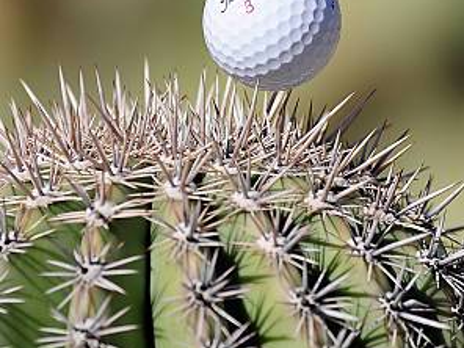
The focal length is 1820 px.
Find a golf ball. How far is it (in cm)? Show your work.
Location: (271, 21)
Edge pixels: (206, 3), (337, 38)
Size in the image = √((337 - 206)² + (38 - 3)²) = 136 px
Real size ≈ 4.3 cm
Distance from the camera = focal length · real size / size in the image = 1820 · 4.3 / 136 = 57.5 cm
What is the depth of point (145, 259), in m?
0.495
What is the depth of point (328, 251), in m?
0.499
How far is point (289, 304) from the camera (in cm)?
47.8
